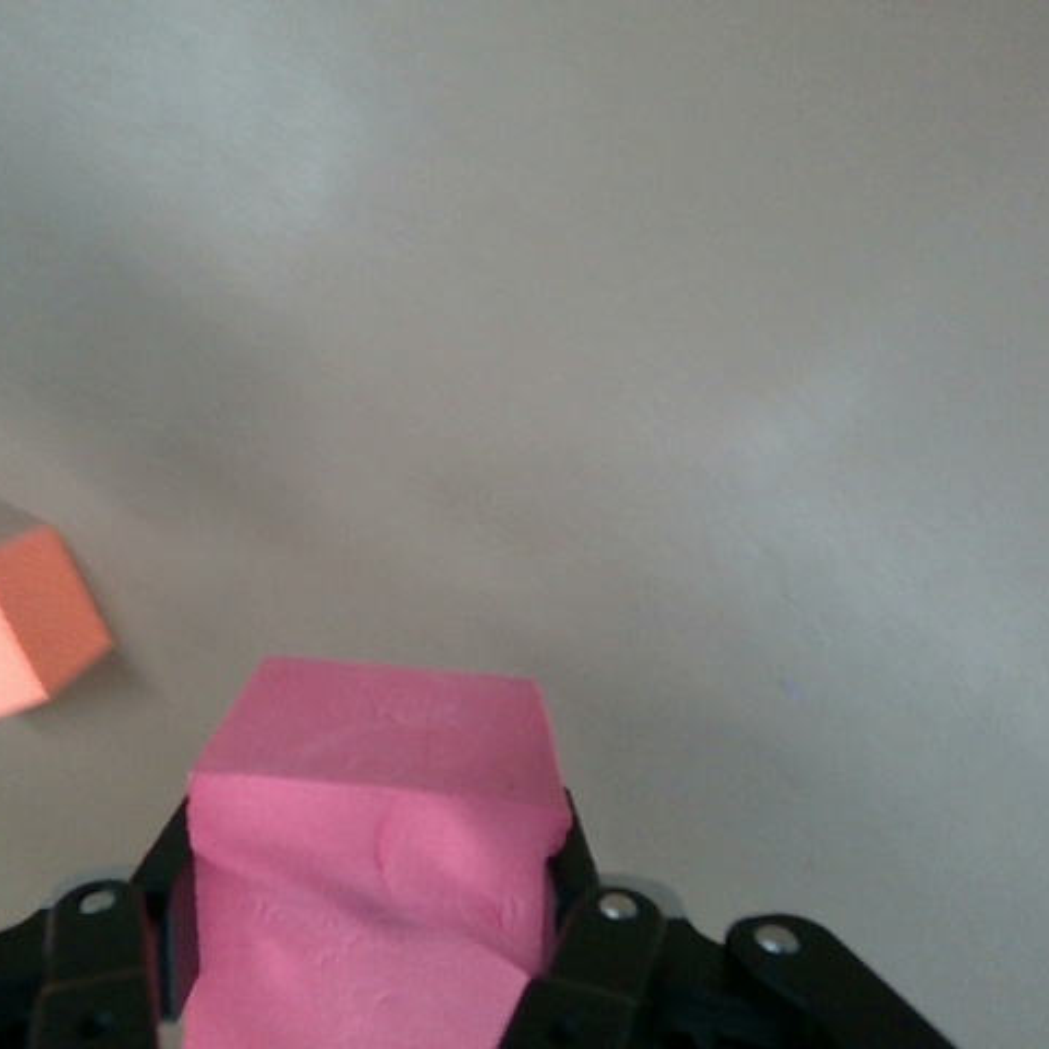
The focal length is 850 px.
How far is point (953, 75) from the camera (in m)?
0.317
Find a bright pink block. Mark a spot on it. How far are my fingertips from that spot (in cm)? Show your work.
Where the fingertips would meet: pixel (379, 853), depth ≈ 16.4 cm
Bright pink block: pixel (379, 814), depth ≈ 12.5 cm
Ahead = object depth - fingertip depth = 12.5 - 16.4 = -3.9 cm
Right of the fingertips ≈ 0.2 cm
Down from the fingertips ≈ -2.1 cm
Distance = √(ahead² + right² + down²) = √((-3.9)² + 0.2² + (-2.1)²) = 4.4 cm
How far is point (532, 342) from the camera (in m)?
0.346
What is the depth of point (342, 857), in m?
0.126
